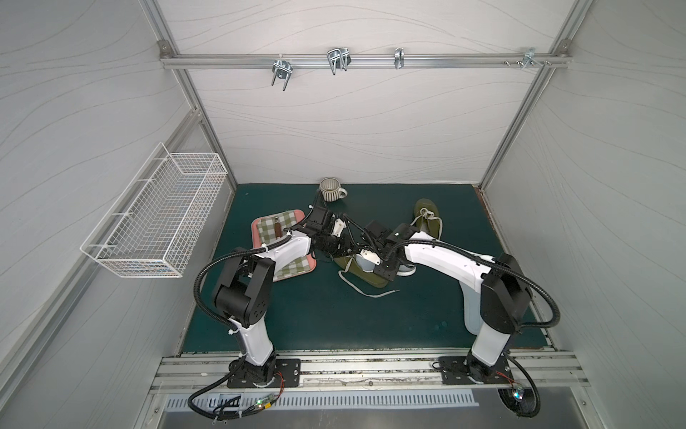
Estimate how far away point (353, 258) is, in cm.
90.2
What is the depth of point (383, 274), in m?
0.765
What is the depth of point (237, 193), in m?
1.211
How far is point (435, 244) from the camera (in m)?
0.576
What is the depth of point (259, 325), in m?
0.570
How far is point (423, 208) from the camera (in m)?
1.041
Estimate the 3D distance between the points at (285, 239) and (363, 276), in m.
0.408
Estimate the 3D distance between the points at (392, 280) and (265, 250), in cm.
38.5
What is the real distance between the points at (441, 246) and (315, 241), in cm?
32.4
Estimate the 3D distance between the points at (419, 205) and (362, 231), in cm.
51.4
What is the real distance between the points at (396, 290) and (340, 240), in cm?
27.3
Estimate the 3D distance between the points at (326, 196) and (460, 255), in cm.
70.3
